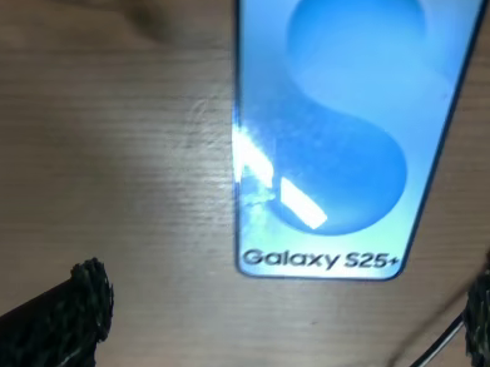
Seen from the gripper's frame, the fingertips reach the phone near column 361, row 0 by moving 23 mm right, 61 mm up and 58 mm forward.
